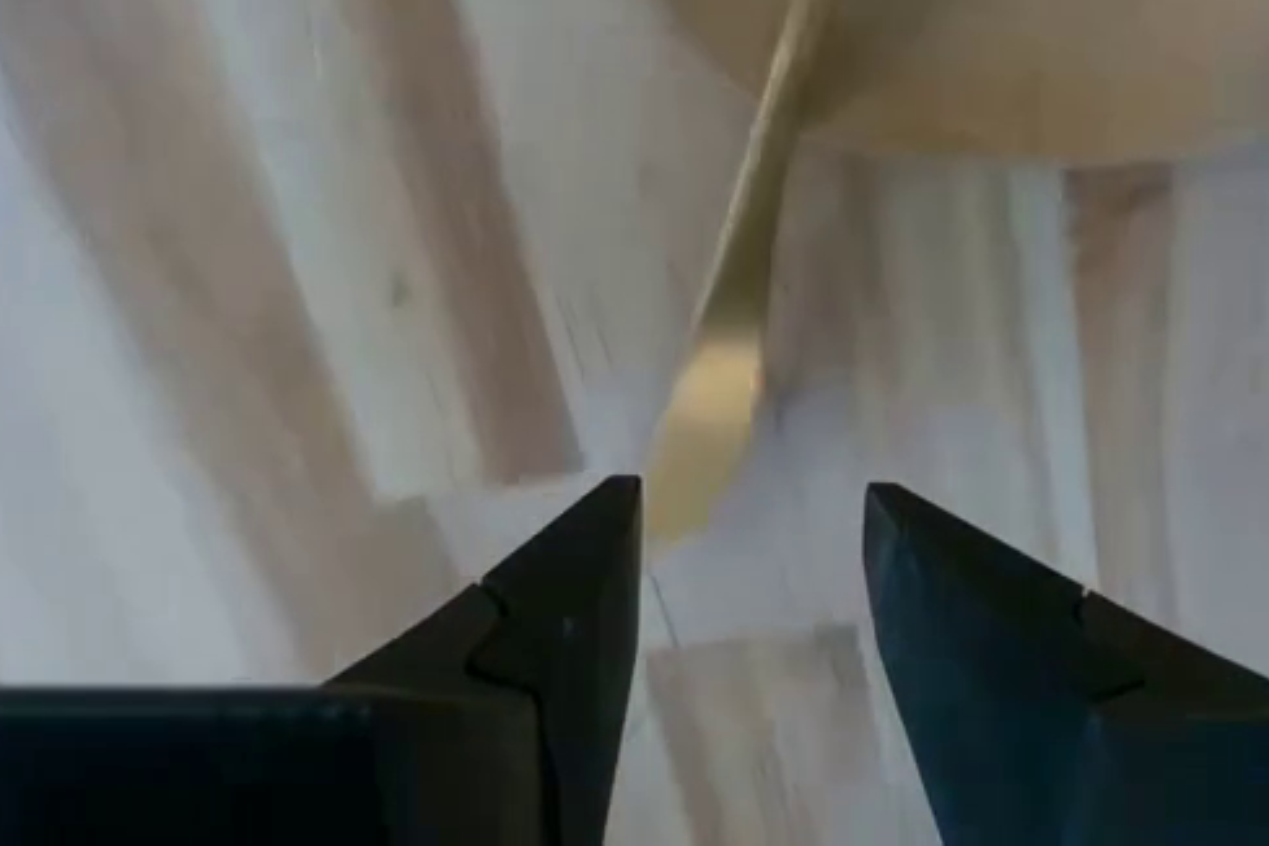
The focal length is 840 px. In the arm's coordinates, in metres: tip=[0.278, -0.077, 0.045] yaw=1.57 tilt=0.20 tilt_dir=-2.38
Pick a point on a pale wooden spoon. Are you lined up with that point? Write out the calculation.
Pale wooden spoon: pixel (733, 354)
Going straight down, the gripper lands at: (763, 441)
Error right in the image ≈ -0.006 m
Error up in the image ≈ 0.016 m
Image right, in the arm's axes = (cos(yaw), sin(yaw)) = (cos(1.57), sin(1.57)) = (0.001, 1.000)
Image up, in the arm's axes = (-sin(yaw), cos(yaw)) = (-1.000, 0.001)
Move = error right * image right + error up * image up = -0.006 * (0.001, 1.000) + 0.016 * (-1.000, 0.001) = (-0.016, -0.006) m
New position = tip + move = (0.278, -0.077) + (-0.016, -0.006) = (0.262, -0.083) m
Length of the move = sqrt((-0.016)^2 + (-0.006)^2) = 0.017 m
Lined up (within 0.02 m)? 0.017 < 0.02, so yes
